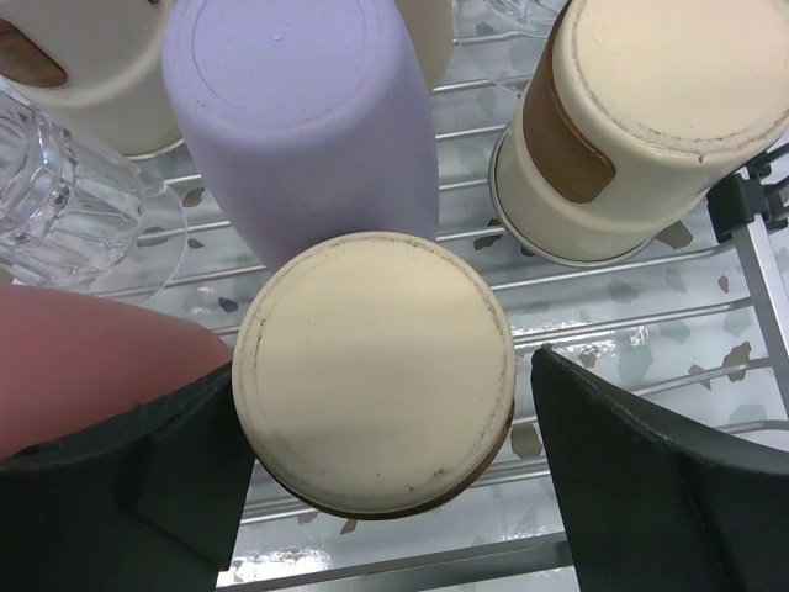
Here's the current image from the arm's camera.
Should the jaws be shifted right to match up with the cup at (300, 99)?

No.

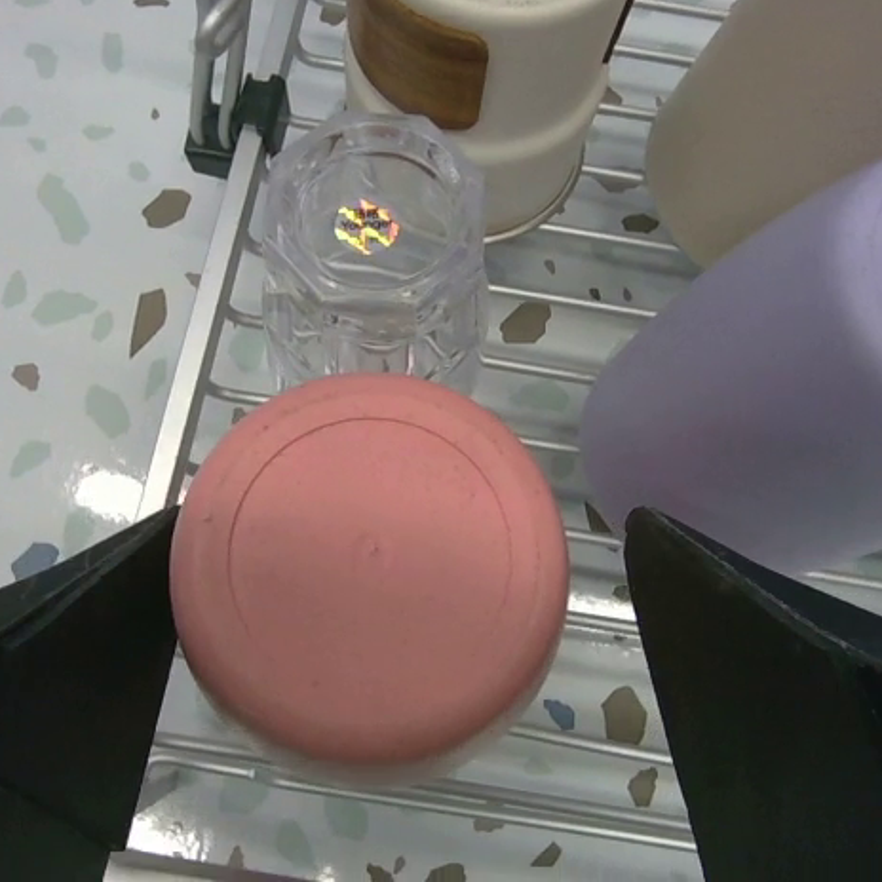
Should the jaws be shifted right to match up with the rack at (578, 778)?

Yes.

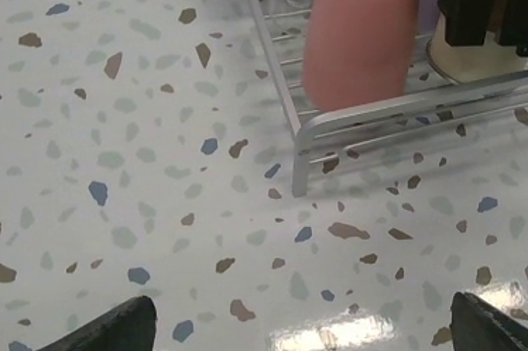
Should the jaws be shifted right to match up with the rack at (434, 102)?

Yes.

